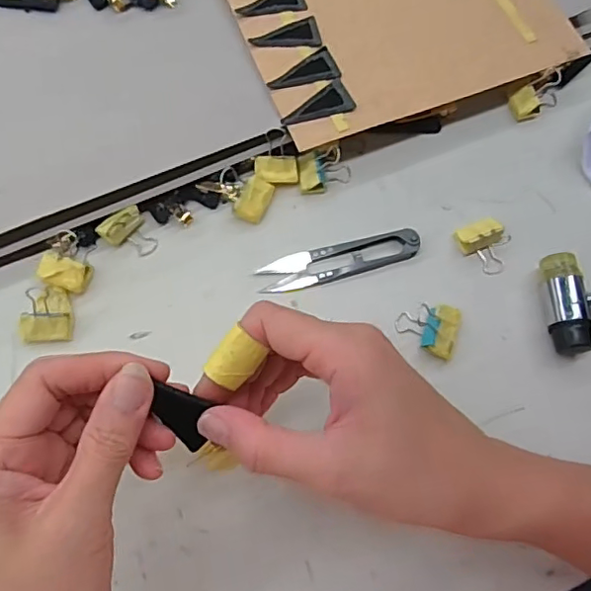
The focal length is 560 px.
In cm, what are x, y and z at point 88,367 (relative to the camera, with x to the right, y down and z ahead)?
(-8.3, 2.9, 22.4)

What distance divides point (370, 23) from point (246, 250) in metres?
0.18

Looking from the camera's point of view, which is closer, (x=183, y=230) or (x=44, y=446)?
(x=44, y=446)

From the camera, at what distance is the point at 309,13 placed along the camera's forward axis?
0.38 meters

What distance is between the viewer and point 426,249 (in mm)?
358

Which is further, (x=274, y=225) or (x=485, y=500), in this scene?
(x=274, y=225)

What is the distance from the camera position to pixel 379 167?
0.38 meters

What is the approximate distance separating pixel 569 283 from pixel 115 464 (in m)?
0.27

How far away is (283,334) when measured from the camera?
231 mm

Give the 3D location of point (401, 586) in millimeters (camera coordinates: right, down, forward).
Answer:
(56, 153, 294)

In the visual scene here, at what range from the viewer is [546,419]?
326 mm

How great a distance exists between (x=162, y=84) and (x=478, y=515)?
0.32 m

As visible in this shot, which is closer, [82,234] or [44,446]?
[44,446]

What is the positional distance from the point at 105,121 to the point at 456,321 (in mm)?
257

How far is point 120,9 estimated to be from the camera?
389mm

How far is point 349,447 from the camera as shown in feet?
0.73

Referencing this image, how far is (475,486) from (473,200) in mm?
215

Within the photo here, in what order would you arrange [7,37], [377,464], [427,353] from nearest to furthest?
[377,464]
[427,353]
[7,37]

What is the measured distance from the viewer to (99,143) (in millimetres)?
361

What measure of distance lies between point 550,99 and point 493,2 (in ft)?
0.26

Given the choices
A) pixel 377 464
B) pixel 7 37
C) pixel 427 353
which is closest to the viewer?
pixel 377 464

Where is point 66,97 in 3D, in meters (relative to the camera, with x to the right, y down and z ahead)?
(-0.150, -0.130, 0.368)

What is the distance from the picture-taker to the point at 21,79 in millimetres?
370
